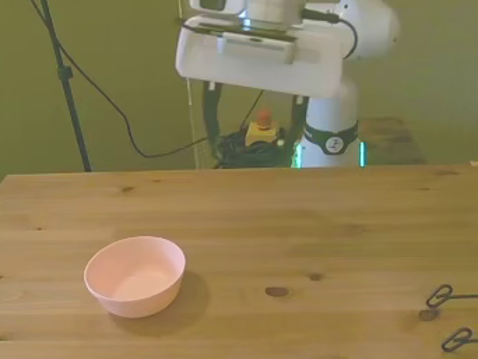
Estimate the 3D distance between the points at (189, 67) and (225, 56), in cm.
4.7
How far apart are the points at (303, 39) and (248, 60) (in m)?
0.069
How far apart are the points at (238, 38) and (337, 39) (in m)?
0.114
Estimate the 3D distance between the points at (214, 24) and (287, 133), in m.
0.154
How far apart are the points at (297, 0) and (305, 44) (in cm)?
4.8
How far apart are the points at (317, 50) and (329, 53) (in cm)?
1.3
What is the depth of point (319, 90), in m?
0.651
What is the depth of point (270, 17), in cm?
60.7
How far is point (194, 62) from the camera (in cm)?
66.1
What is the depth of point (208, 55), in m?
0.655
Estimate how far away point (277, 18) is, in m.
0.609
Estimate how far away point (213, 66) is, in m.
0.659
